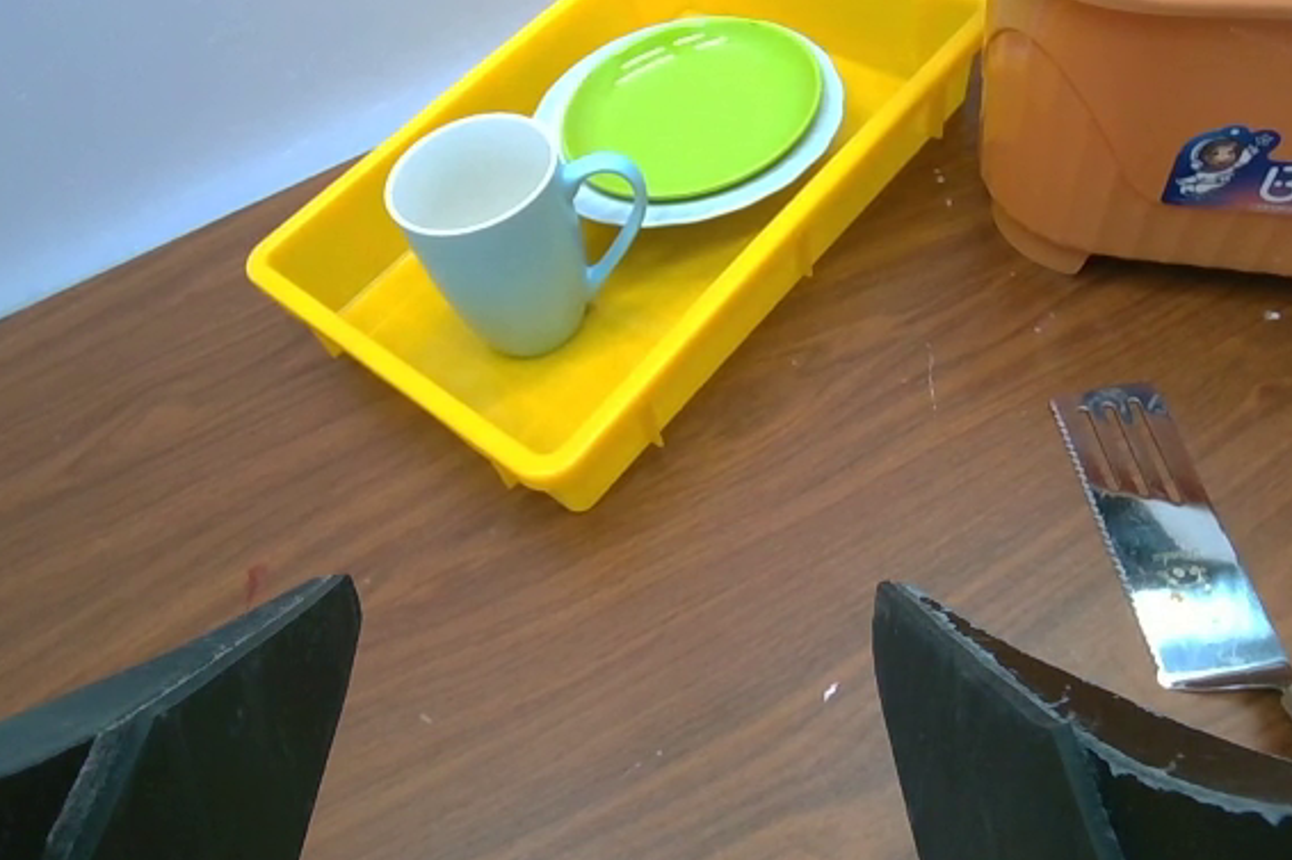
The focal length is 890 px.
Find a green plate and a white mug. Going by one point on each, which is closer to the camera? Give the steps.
Green plate: at (704, 99), depth: about 50.9 cm
White mug: at (480, 195), depth: about 42.9 cm
Depths: 42.9 < 50.9
Answer: white mug
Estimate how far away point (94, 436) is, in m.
0.51
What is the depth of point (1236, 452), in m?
0.38
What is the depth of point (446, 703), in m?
0.39
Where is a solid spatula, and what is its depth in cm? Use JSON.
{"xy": [1210, 639], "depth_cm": 34.1}
